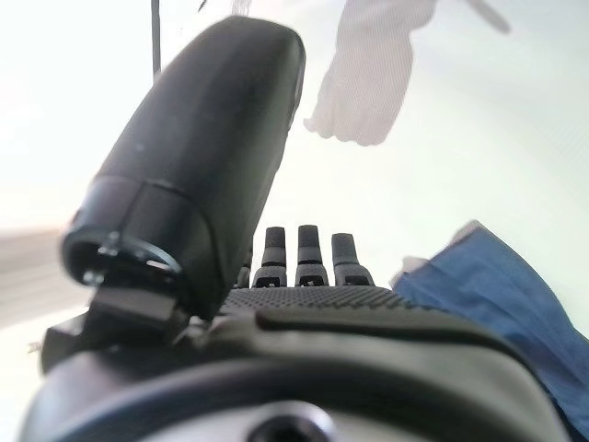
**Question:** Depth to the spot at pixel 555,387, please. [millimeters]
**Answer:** 217 mm

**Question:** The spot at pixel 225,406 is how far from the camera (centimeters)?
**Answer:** 4.8 cm

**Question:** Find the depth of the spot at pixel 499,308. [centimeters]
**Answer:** 25.3 cm

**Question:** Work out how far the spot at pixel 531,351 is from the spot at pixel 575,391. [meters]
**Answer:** 0.037 m

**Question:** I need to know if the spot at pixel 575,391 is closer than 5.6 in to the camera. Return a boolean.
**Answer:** False

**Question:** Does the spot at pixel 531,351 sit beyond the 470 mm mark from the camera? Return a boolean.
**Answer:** False

